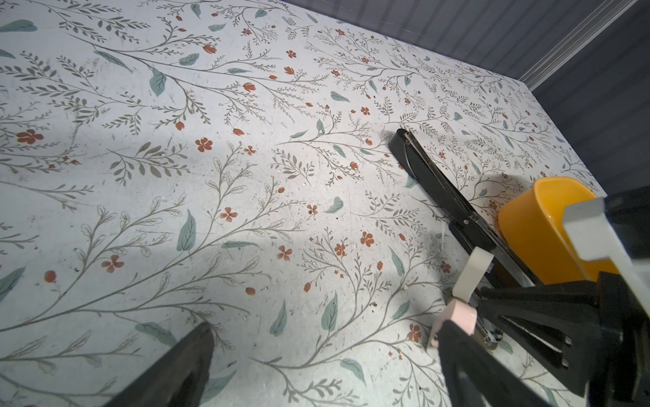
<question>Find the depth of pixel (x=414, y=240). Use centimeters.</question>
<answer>27.5 centimeters</answer>
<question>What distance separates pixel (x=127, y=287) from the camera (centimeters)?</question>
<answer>16.7 centimeters</answer>
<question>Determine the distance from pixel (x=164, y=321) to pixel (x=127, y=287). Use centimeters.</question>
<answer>3.6 centimeters</answer>
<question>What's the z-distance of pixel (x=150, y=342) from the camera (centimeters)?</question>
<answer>15.8 centimeters</answer>
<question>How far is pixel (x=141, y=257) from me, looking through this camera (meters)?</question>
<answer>0.178 meters</answer>
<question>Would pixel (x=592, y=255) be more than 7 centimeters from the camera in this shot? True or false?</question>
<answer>True</answer>
